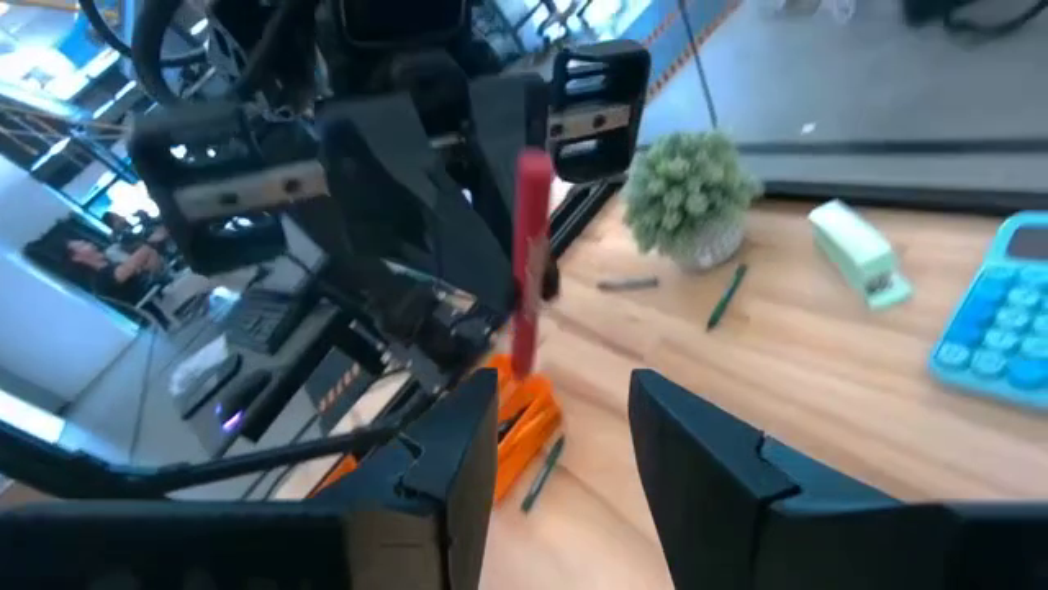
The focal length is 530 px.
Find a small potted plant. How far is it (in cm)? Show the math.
Location: (688, 195)
Endpoints: (663, 255), (720, 132)
Apparent span = √((720 − 663)² + (255 − 132)²) = 136 px
Physical span ≈ 14.0 cm
Distance from the camera = focal length × physical span ÷ apparent span = 530 × 14.0 ÷ 136 = 54.6 cm
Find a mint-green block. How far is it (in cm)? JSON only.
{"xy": [860, 253], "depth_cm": 44.2}
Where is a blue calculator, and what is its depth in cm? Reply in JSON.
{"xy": [999, 320], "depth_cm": 37.0}
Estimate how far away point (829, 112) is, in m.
2.036
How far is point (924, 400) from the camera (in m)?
0.389
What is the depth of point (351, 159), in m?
0.173
